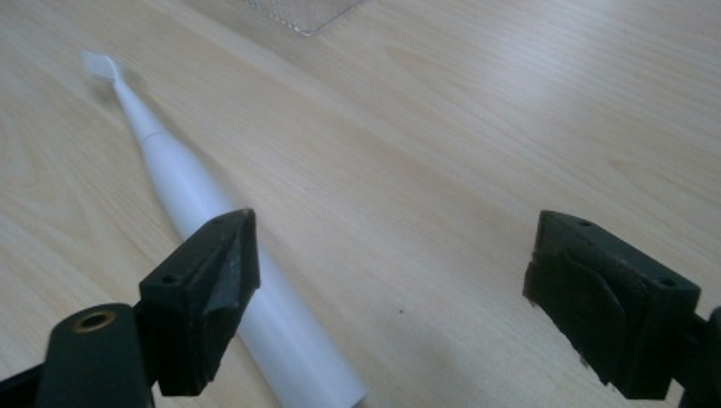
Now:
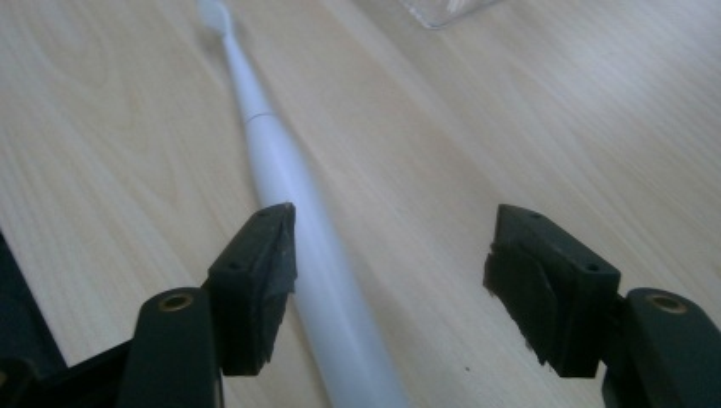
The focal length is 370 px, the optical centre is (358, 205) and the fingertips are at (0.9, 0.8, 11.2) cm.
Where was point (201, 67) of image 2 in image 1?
[100, 115]
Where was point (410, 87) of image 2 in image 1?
[300, 85]
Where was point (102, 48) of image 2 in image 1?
[2, 123]
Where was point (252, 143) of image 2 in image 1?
[151, 162]
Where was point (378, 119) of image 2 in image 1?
[274, 118]
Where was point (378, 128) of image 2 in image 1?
[276, 125]
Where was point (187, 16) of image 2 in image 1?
[80, 76]
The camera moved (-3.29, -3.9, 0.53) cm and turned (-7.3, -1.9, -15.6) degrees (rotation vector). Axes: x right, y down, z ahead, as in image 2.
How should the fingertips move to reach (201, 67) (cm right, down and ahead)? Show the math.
Match in image 1: (100, 115)
Lens distortion: small
Without the rotation = (100, 115) rotated by (7.3, 1.9, 15.6) degrees = (146, -2)
Disparity in y = -2 - 67 = -69 px
Pixels from centre = -2 - 205 = -207 px
Depth = (focal length * move down - pixels from centre * move ahead) / disparity = (370 * (-3.9) - (-207) * 0.53) / (-69) = (-1443 - (-109.71)) / (-69) = -1333.29 / (-69) = 19.3 cm
Right of the camera ~ -8.3 cm
Down from the camera ~ -7.3 cm
Offset = (right, down, depth) - fingertips = (-8.3, -7.3, 19.3) - (0.9, 0.8, 11.2) = (-9.2, -8.1, 8.1) cm
If I closed now, would that point be between the fingertips? no
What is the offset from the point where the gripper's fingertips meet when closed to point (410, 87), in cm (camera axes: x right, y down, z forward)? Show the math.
Match in image 1: (300, 85)
Lens distortion: small
Without the rotation = (300, 85) rotated by (7.3, 1.9, 15.6) degrees = (352, 21)
Disparity in y = 21 - 87 = -66 px
Pixels from centre = 21 - 205 = -184 px
Depth = (focal length * move down - pixels from centre * move ahead) / disparity = (370 * (-3.9) - (-184) * 0.53) / (-66) = (-1443 - (-97.52)) / (-66) = -1345.48 / (-66) = 20.4 cm
Right of the camera = (x - centre x) * depth / focal length = (410 - 358) * 20.4 / 370 = 2.9 cm
Down from the camera = (y - centre y) * depth / focal length = (87 - 205) * 20.4 / 370 = -6.5 cm
Offset = (right, down, depth) - fingertips = (2.9, -6.5, 20.4) - (0.9, 0.8, 11.2) = (2.0, -7.3, 9.2) cm
If I closed now, would that point be between the fingertips? no
